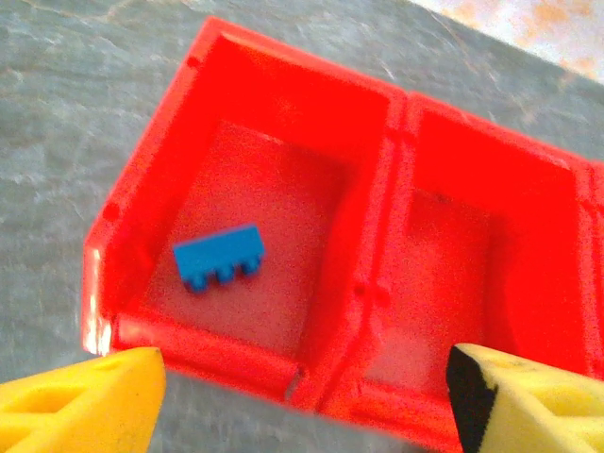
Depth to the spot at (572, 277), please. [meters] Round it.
0.20 meters
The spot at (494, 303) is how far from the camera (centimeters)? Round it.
25 centimeters
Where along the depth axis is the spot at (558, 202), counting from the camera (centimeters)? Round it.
23 centimeters
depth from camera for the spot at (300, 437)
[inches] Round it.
8 inches
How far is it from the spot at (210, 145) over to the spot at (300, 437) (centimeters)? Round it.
19 centimeters
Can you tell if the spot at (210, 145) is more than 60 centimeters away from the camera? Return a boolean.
false
